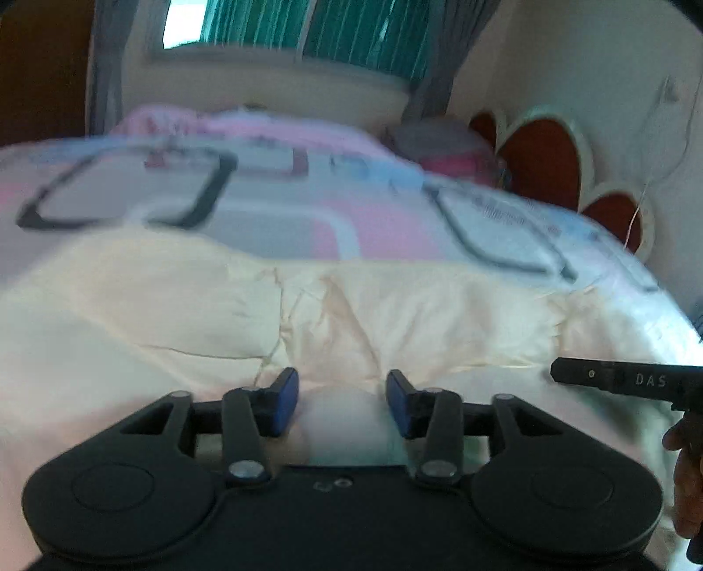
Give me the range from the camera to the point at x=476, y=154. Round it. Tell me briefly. 53 in.
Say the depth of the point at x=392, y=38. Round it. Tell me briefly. 57 in, roughly.
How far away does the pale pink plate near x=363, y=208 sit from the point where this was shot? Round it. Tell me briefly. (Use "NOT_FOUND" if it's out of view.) NOT_FOUND
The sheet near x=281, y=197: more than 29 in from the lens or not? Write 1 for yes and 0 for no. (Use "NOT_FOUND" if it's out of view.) 0
